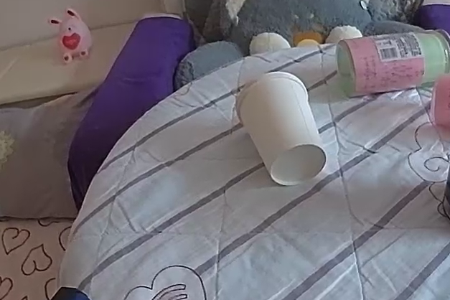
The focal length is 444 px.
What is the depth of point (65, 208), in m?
0.980
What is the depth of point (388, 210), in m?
0.373
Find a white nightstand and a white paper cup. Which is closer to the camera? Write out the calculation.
White nightstand: pixel (16, 79), depth ≈ 121.9 cm
White paper cup: pixel (281, 129), depth ≈ 38.7 cm
Comparison: 38.7 < 121.9
Closer: white paper cup
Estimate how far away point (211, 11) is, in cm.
112.2
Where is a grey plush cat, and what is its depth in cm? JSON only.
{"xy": [297, 7], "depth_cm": 101.7}
